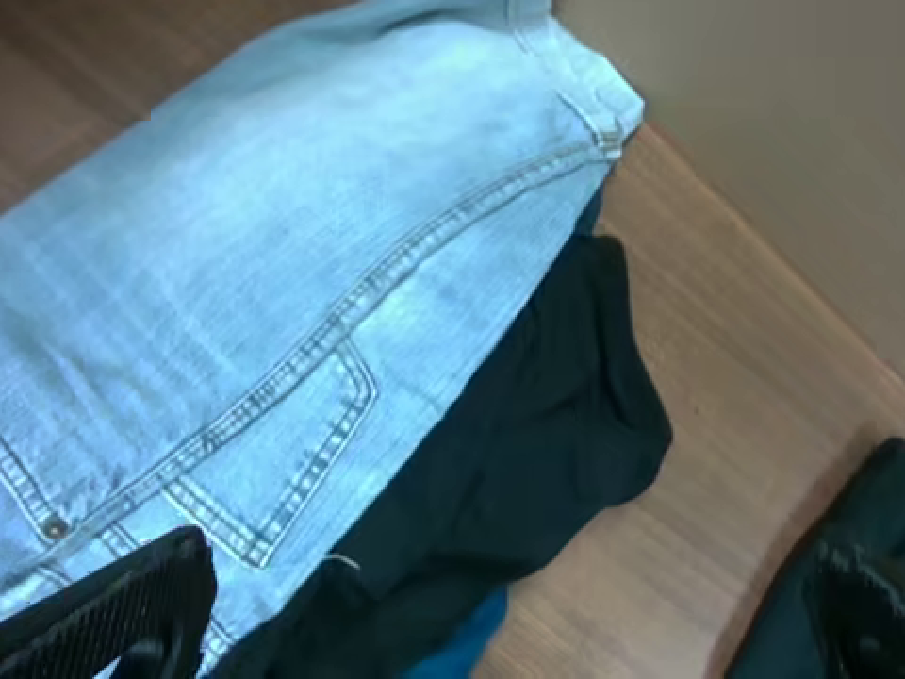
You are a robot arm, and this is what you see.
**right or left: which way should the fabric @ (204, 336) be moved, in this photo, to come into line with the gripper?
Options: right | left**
right

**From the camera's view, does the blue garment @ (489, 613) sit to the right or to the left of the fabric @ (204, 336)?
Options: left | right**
right

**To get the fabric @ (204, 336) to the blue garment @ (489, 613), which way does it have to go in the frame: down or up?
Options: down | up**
down

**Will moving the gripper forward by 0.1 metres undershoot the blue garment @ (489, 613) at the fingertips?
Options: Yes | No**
Yes

